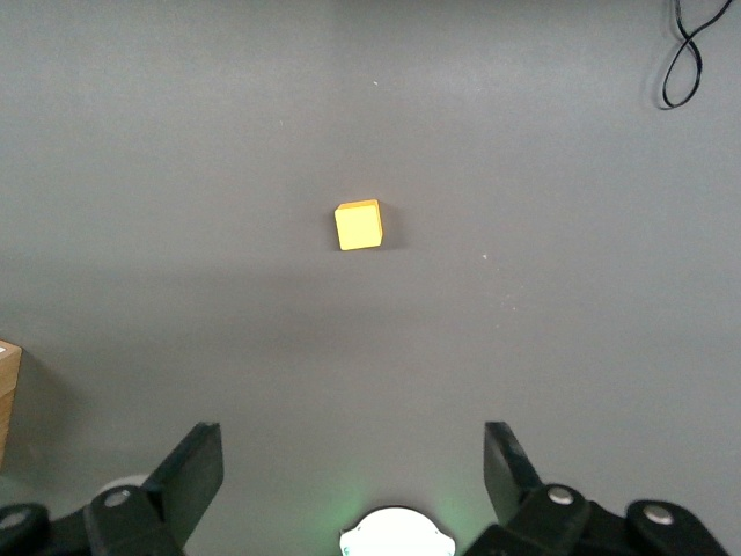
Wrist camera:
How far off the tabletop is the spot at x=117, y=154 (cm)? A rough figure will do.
Its height is 0 centimetres.

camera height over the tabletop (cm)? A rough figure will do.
The camera is at 58 centimetres.

